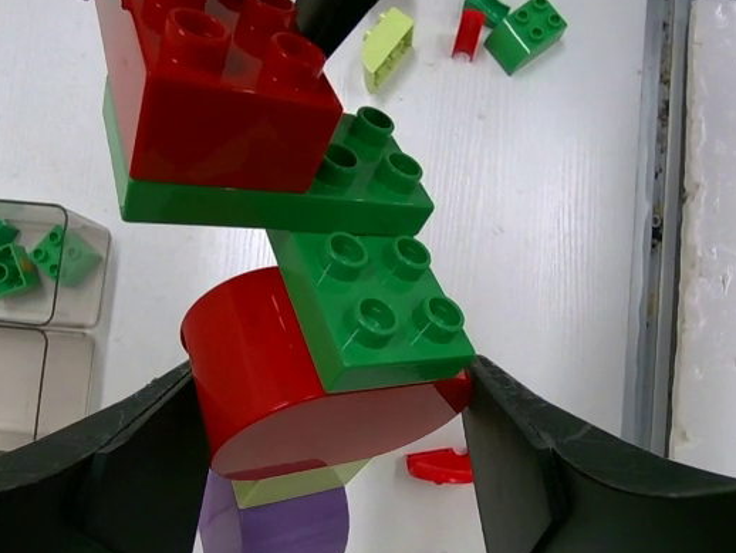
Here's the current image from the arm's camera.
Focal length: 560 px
Q: Range to pixel column 326, row 461? (Unit: inches)
A: Around 5.2 inches
Q: For the log: distance between pixel column 229, row 461 and pixel column 498, row 474? (Unit: inches)
A: Around 2.1 inches
Q: How far is pixel column 326, row 461 to pixel column 570, row 357? (Unit: inches)
A: Around 11.8 inches
Q: Between pixel column 498, row 474 and pixel column 280, row 529, which is nearer the lens?
A: Pixel column 498, row 474
